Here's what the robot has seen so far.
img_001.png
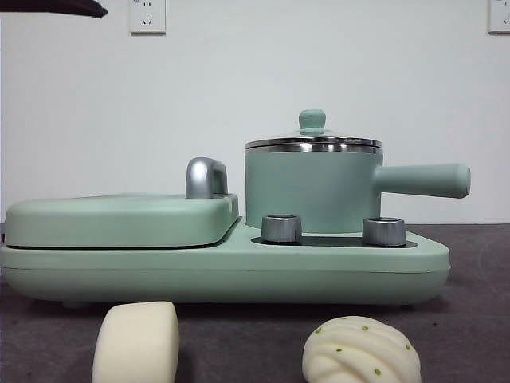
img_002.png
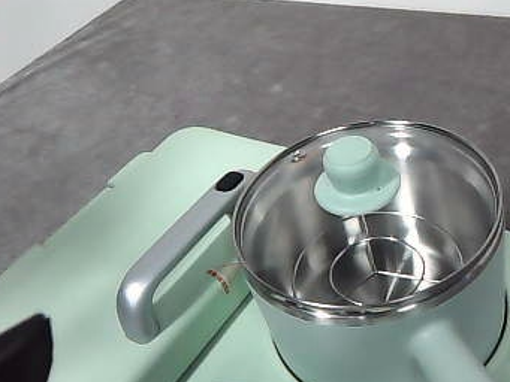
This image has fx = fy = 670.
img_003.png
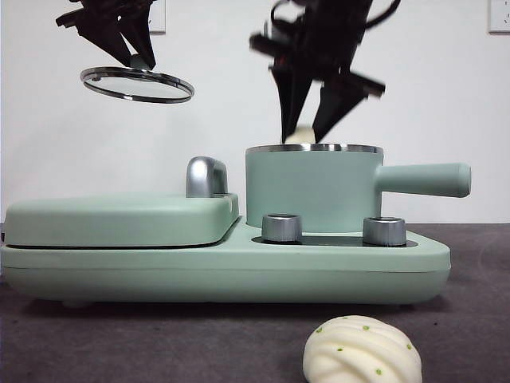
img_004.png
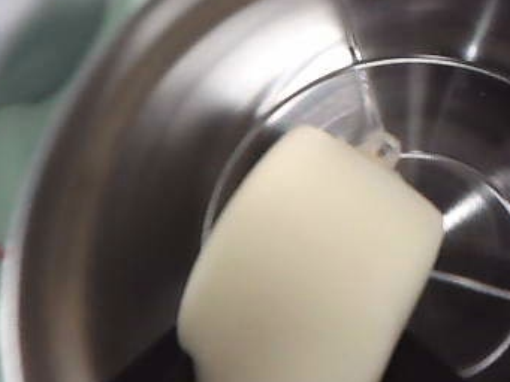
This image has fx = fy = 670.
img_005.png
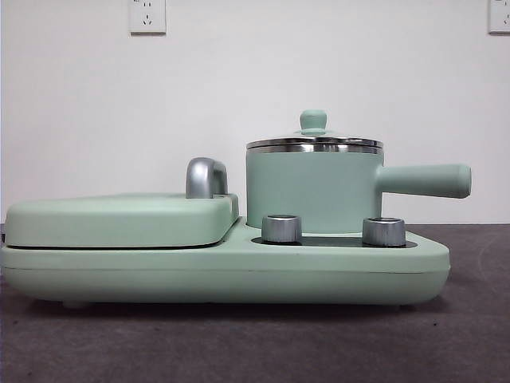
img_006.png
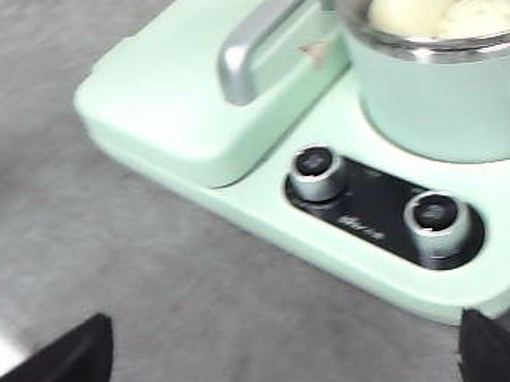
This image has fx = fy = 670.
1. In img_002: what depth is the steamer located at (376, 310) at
33.6 cm
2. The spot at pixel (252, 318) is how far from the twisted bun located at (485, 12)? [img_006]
23.9 cm
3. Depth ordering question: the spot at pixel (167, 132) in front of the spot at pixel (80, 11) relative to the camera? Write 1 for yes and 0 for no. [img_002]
1
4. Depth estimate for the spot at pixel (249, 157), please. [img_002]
54.3 cm
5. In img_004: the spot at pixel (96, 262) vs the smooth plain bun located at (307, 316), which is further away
The spot at pixel (96, 262)
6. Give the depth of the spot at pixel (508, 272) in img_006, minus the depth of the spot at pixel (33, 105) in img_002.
-56.0 cm
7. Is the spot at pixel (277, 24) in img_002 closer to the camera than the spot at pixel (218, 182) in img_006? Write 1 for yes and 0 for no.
0
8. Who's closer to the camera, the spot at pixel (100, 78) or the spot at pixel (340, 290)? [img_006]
The spot at pixel (340, 290)
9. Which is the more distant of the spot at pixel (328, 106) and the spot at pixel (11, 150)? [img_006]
The spot at pixel (11, 150)
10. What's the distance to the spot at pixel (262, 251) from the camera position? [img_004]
10.0 cm
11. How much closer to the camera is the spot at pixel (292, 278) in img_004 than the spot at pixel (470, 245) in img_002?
28.6 cm
